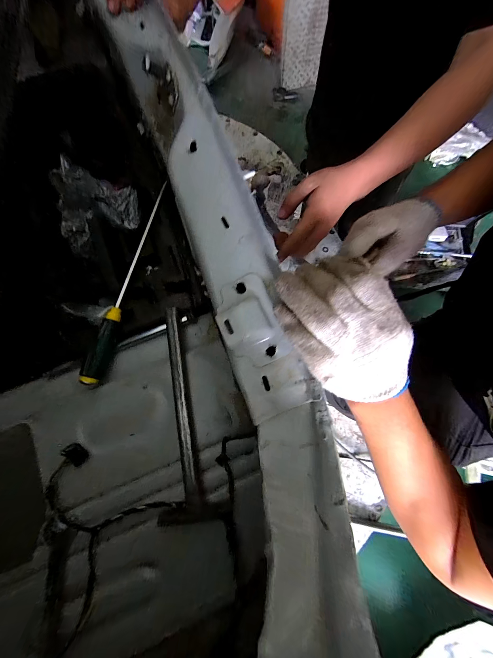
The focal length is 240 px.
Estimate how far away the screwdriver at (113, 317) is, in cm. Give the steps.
Opposite edges: (166, 185), (79, 383)
Physical span across the line of sight ≈ 38.0 cm
Span in pixels = √((166 - 79)² + (383 - 185)²) = 216 px
Distance = focal length × physical span / span in pixels = 240 × 38.0 / 216 = 42.2 cm
